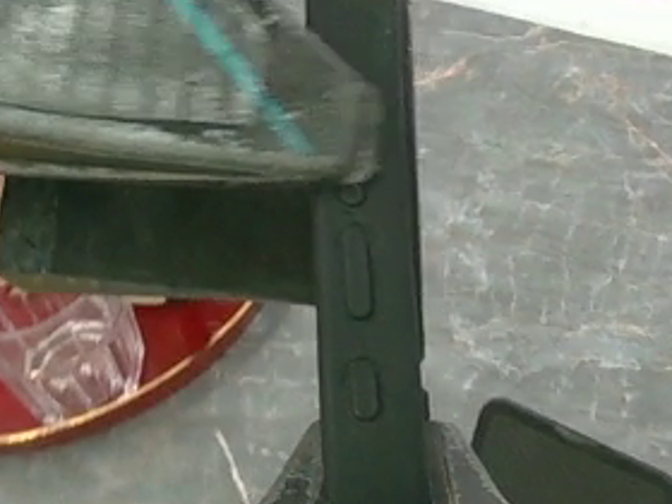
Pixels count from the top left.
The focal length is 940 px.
is the surface at (x=301, y=286) behind the surface at (x=654, y=270) depth-wise
Answer yes or no.
=> No.
Does the gap between the lens and the surface at (x=454, y=135) exceed 30 cm? Answer yes or no.
=> Yes.
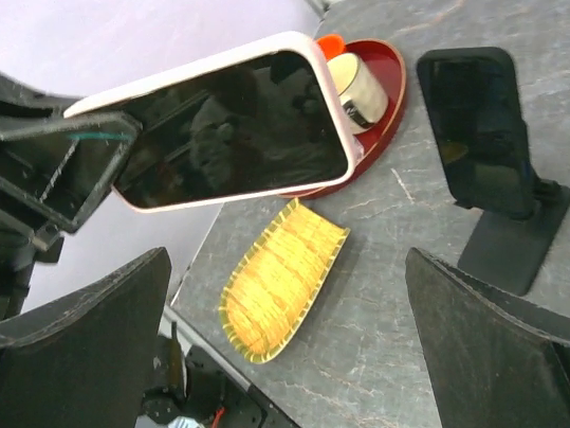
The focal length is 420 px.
is the surface at (x=540, y=70) behind the surface at (x=255, y=256) depth-wise
Answer yes or no.
=> No.
Does the gap between the lens and the surface at (x=122, y=27) exceed 30 cm? Answer yes or no.
=> Yes.
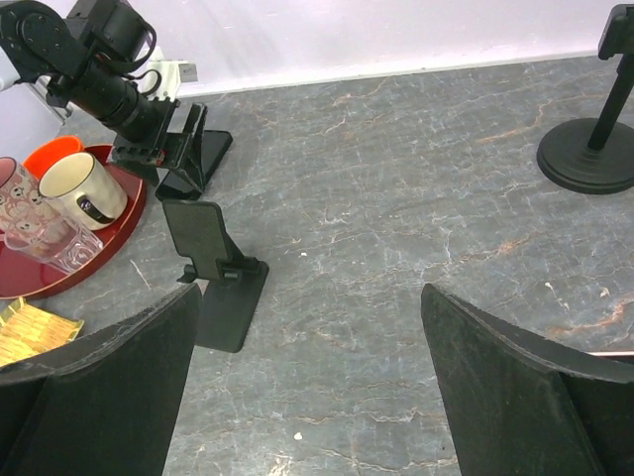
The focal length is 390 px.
is the surface at (x=572, y=194) behind the surface at (x=470, y=443) depth-wise
Answer yes or no.
=> Yes.
Does the gap between the lens and the surface at (x=626, y=217) exceed 18 cm? Answer yes or no.
=> Yes.
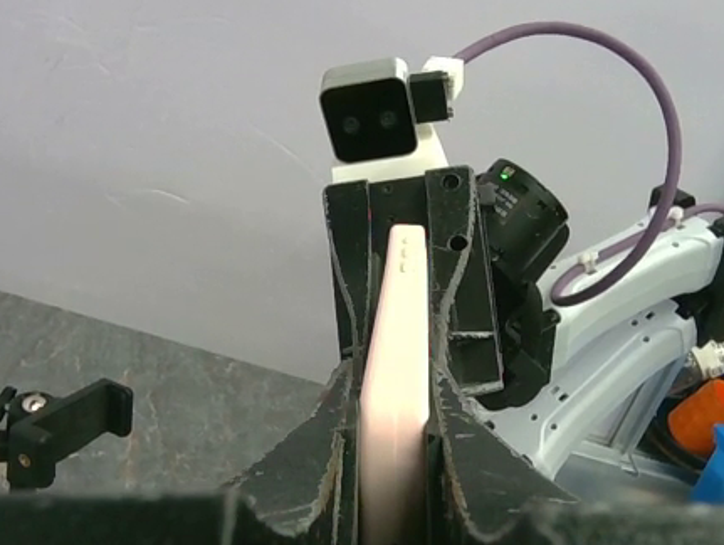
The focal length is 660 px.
is the surface at (x=469, y=418) behind the surface at (x=104, y=105) depth-wise
Answer yes or no.
=> No.
Does the gap between the lens and the surface at (x=508, y=347) exceed 30 cm? Answer yes or no.
=> Yes.
